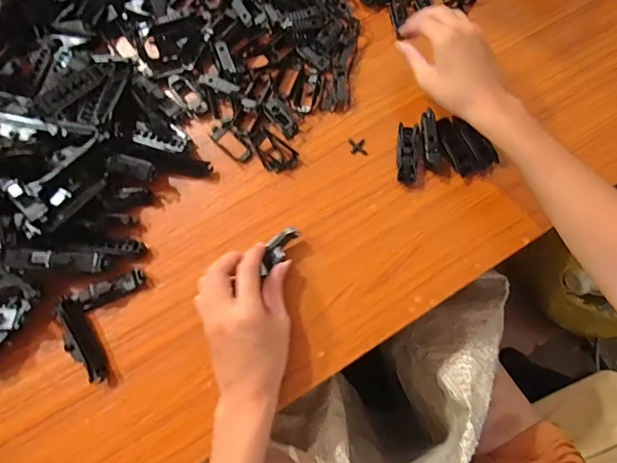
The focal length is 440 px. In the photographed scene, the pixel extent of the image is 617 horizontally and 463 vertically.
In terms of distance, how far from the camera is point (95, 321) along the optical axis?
44.0 cm

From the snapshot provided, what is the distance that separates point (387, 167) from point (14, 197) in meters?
0.335

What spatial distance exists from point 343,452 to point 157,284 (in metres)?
0.236

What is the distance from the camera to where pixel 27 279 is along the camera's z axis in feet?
1.432

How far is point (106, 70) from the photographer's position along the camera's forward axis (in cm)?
47.3

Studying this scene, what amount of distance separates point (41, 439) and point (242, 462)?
0.611ft

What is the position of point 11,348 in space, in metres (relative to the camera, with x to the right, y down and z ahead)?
(-0.256, 0.100, 0.437)

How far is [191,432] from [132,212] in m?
0.210

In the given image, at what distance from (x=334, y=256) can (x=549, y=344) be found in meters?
0.769

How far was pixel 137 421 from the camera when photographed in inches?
16.51

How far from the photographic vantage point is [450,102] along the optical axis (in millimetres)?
370

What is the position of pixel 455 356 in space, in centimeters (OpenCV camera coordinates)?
(15.9, 13.2, 45.8)

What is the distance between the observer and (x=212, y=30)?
484mm

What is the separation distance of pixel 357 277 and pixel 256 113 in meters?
0.202

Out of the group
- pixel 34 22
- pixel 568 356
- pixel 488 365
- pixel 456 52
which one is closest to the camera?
pixel 456 52

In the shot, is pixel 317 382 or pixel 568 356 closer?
pixel 317 382

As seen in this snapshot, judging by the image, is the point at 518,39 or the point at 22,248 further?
the point at 518,39

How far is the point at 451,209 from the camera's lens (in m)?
0.427

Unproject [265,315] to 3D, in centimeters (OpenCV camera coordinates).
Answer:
(-3.3, 6.8, 37.8)

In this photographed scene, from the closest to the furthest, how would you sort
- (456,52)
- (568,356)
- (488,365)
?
(456,52), (488,365), (568,356)

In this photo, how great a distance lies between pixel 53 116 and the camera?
45.6 centimetres

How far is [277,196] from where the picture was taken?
1.488 ft

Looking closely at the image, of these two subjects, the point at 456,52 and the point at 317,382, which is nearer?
the point at 456,52
